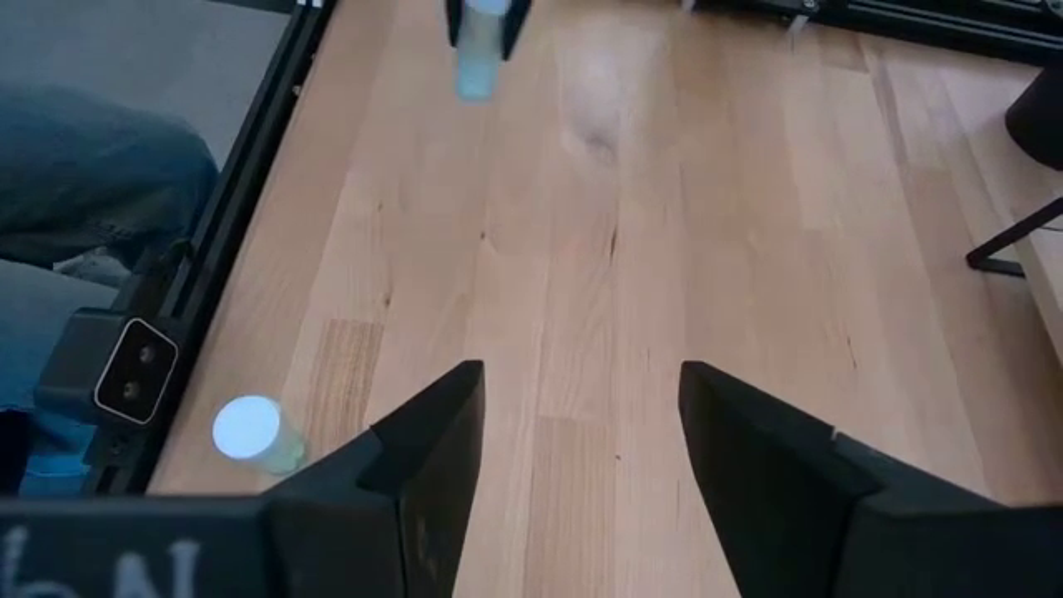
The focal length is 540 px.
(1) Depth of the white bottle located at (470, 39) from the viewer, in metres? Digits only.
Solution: 0.280
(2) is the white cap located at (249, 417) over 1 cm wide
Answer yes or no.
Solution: yes
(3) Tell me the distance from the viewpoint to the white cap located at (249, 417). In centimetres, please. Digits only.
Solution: 23.0
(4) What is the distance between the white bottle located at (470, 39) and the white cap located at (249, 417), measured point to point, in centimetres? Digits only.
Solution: 21.2
